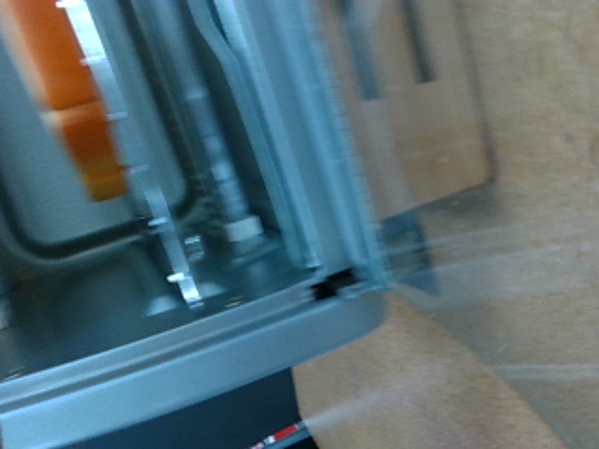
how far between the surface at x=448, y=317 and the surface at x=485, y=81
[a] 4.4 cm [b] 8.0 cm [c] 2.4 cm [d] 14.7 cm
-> d
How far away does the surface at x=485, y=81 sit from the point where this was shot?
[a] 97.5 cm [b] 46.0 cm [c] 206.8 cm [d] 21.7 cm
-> d
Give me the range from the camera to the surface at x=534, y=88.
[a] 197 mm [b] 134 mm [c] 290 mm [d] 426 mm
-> a
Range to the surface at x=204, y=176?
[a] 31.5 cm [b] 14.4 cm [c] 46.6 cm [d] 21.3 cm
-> a
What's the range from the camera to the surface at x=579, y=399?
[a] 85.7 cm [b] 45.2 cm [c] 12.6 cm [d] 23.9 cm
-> d
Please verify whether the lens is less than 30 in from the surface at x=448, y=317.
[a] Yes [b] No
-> a
